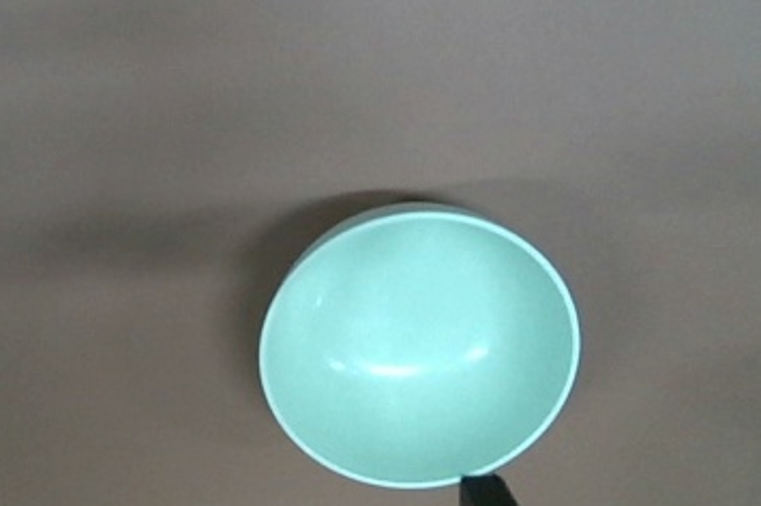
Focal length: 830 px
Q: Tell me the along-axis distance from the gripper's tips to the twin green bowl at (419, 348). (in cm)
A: Approximately 22.5 cm.
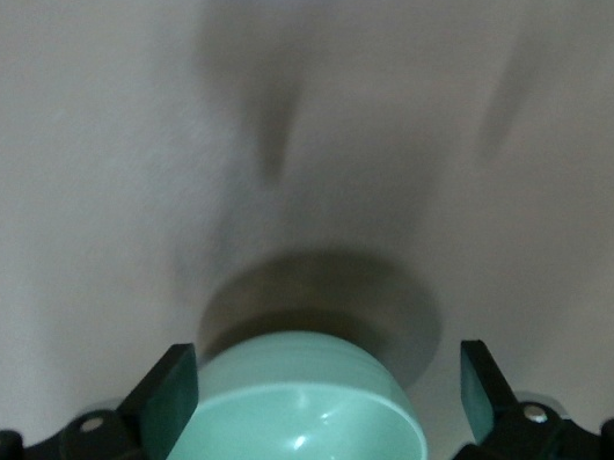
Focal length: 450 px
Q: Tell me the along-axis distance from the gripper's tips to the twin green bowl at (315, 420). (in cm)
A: Approximately 8.0 cm.
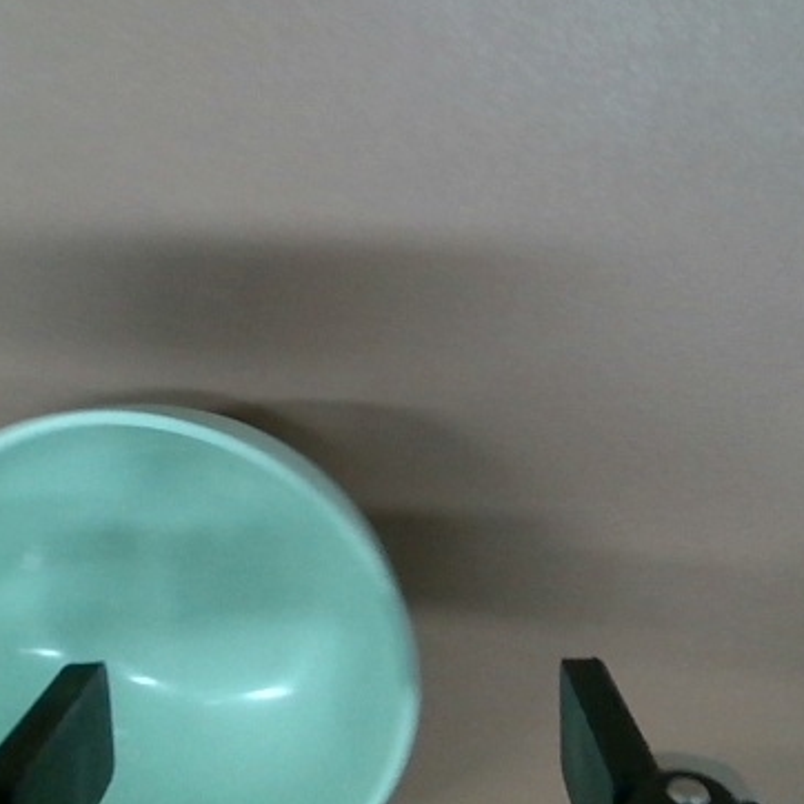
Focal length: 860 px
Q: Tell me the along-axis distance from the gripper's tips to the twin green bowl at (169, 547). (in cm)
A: Approximately 8.6 cm.
